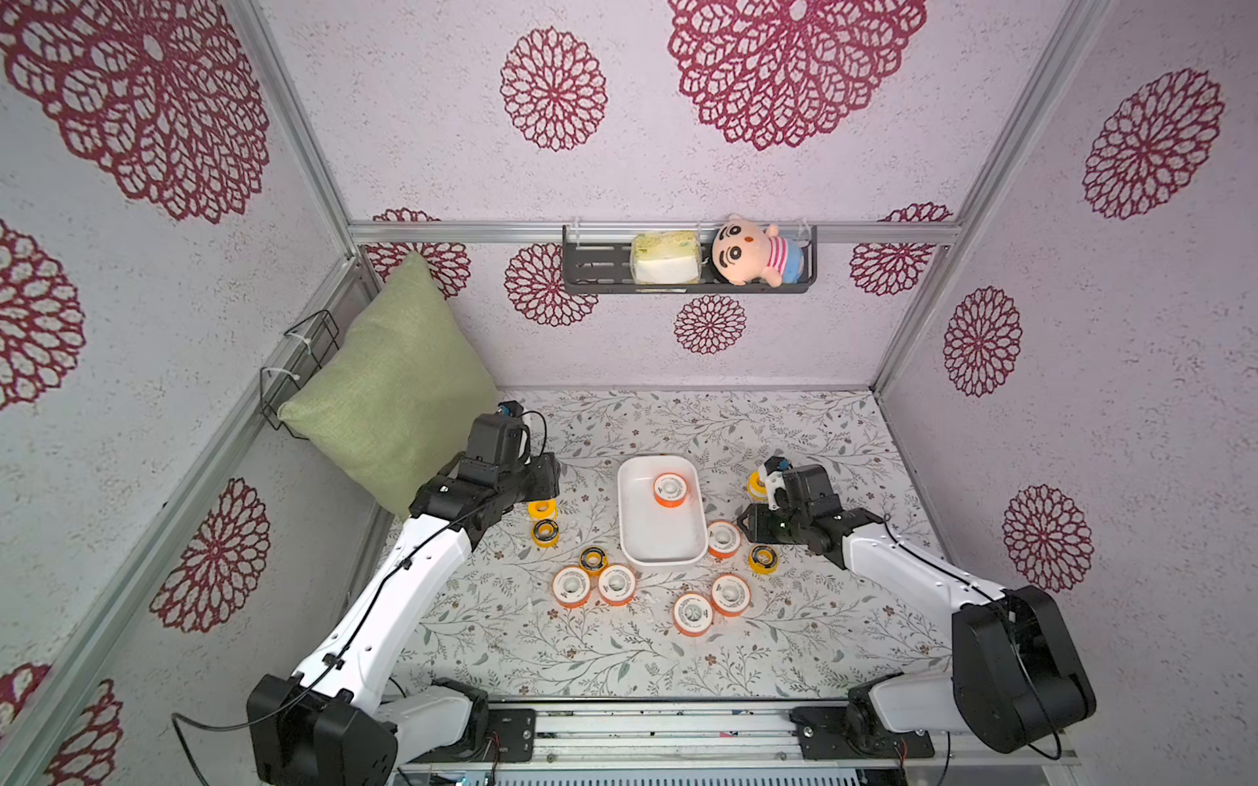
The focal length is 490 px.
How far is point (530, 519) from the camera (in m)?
1.001
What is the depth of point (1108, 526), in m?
0.690
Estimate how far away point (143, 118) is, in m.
0.563
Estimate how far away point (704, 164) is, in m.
0.873
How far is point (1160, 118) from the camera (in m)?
0.621
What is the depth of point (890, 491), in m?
1.049
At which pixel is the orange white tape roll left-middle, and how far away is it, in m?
(570, 587), 0.904 m
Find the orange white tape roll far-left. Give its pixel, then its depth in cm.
(669, 489), 103.3 cm
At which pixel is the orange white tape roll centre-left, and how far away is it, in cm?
(617, 583), 90.5 cm
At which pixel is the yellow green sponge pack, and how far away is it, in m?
(656, 258), 0.920 m
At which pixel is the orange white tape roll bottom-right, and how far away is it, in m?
(731, 594), 0.898 m
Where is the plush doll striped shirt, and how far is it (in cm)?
(743, 252), 86.1 cm
